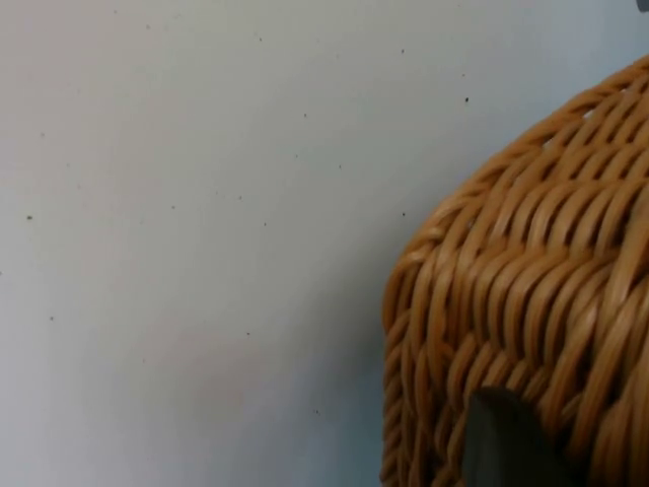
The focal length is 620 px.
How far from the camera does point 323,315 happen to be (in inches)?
10.04

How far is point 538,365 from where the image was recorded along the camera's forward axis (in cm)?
12.4

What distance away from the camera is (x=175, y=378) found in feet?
0.661

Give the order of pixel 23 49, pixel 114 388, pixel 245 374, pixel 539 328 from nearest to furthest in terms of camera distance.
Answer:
pixel 539 328 < pixel 23 49 < pixel 114 388 < pixel 245 374

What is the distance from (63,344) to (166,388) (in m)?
0.040

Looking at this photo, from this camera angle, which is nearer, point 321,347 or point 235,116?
point 235,116

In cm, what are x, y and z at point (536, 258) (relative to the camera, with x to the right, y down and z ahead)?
(4.4, 0.1, 13.1)

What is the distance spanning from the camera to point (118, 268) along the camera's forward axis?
0.581 ft

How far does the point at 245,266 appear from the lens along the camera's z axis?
0.215m

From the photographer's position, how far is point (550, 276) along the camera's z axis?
12.3 centimetres

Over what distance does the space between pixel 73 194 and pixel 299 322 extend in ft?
0.347

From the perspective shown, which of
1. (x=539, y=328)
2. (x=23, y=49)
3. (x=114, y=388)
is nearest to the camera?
(x=539, y=328)

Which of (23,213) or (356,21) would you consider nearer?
(23,213)

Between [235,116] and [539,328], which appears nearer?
[539,328]

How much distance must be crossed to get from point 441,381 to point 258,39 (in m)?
0.123

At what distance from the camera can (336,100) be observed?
0.233 meters

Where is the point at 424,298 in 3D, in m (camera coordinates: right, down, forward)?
(0.023, 0.011, 0.149)

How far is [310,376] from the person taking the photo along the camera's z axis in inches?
10.09

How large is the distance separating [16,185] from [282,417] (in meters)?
0.137

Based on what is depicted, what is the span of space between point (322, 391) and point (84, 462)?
0.109 m

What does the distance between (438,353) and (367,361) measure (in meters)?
0.149

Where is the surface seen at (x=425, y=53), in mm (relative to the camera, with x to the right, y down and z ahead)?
(42, -87, 271)

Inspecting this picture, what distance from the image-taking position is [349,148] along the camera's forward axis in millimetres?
245
